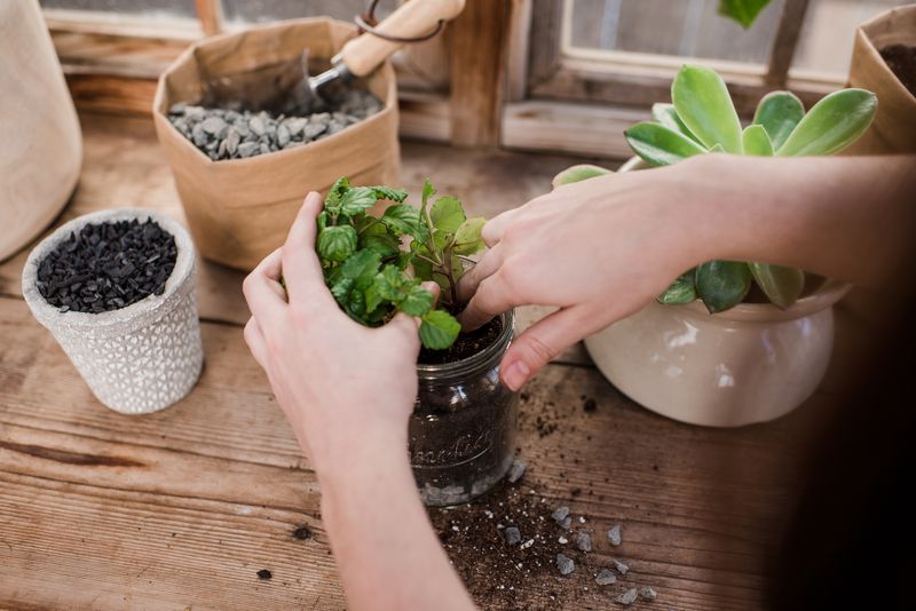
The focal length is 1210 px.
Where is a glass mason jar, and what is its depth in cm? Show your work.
Location: (464, 426)
Edge pixels: (439, 506), (505, 314)
Size in the image = √((505 - 439)² + (506 - 314)²) = 203 px
Physical size ≈ 13.6 cm
Distance = focal length · physical size / size in the image = 1210 · 13.6 / 203 = 81.1 cm
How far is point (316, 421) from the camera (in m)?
0.68
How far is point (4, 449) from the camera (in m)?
0.89
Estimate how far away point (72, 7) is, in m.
1.16
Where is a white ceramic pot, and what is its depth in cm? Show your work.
Location: (720, 356)
Edge pixels: (597, 363), (830, 349)
Size in the image = √((830 - 597)² + (363 - 349)²) = 233 px
Physical size ≈ 16.5 cm
Distance = focal length · physical size / size in the image = 1210 · 16.5 / 233 = 85.7 cm
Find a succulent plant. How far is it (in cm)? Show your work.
Location: (758, 139)
Edge pixels: (673, 301), (774, 93)
Size in the image = √((774 - 673)² + (301 - 93)²) = 231 px
Physical size ≈ 15.6 cm
Distance = focal length · physical size / size in the image = 1210 · 15.6 / 231 = 81.7 cm
